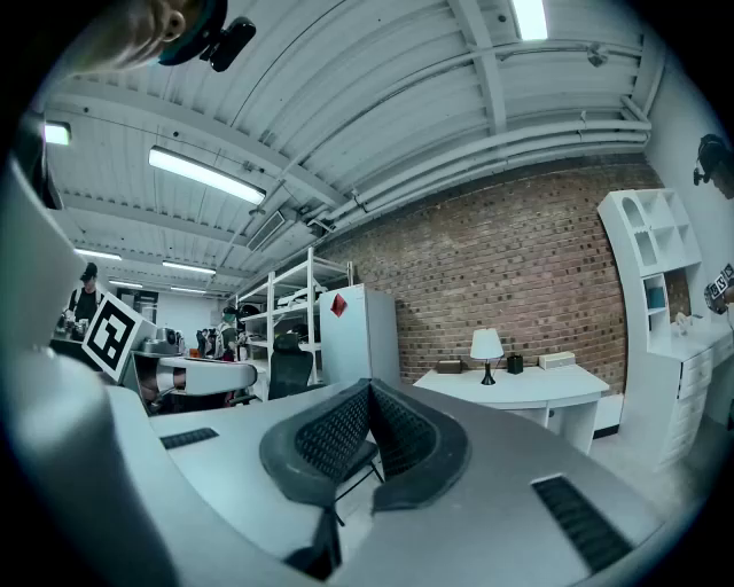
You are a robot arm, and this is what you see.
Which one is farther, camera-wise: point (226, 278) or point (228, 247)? Point (226, 278).
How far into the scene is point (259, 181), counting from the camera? Around 1.66 m.
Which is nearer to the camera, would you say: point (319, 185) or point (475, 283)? Point (475, 283).
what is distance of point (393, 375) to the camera Around 1.52 m.
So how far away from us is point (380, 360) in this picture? Around 1.35 m.
